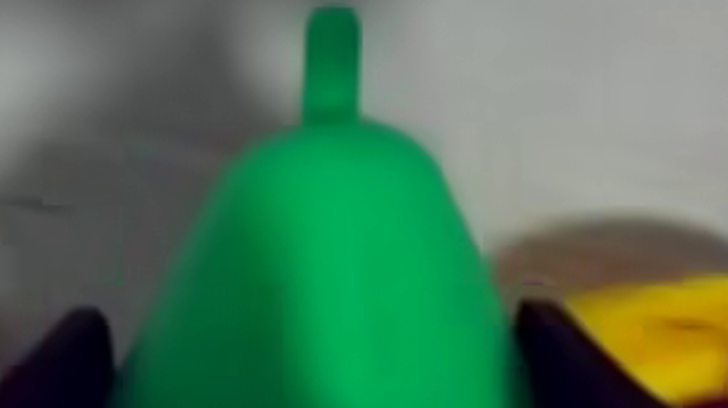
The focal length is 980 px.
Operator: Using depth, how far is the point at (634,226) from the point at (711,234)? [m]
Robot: It comes to 0.041 m.
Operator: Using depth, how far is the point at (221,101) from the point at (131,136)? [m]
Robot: It comes to 0.038 m.
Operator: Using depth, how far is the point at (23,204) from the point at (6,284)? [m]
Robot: It comes to 0.032 m.
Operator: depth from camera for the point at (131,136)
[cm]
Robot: Estimated at 37.2 cm.
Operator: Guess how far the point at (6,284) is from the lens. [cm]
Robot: Roughly 36.2 cm from the viewpoint.
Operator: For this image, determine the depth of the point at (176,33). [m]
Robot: About 0.374 m from the camera.
